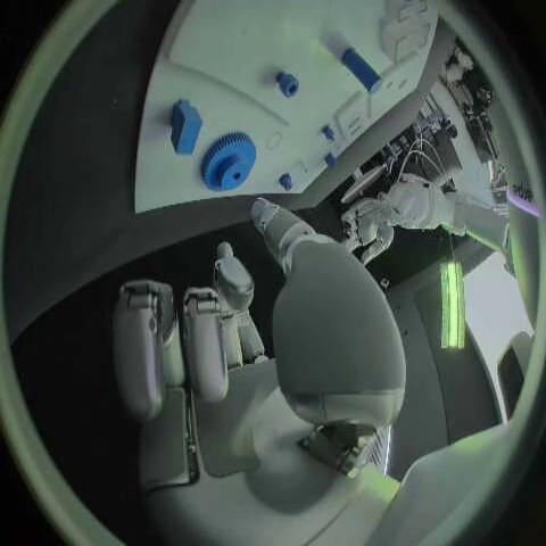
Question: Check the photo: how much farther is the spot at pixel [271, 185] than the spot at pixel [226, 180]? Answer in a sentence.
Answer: The spot at pixel [271, 185] sits deeper in the scene than the spot at pixel [226, 180], by 12.3 cm.

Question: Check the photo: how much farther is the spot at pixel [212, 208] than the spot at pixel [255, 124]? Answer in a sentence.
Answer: The spot at pixel [212, 208] sits deeper in the scene than the spot at pixel [255, 124], by 9.7 cm.

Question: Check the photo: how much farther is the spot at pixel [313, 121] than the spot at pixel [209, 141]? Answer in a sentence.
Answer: The spot at pixel [313, 121] sits deeper in the scene than the spot at pixel [209, 141], by 4.8 cm.

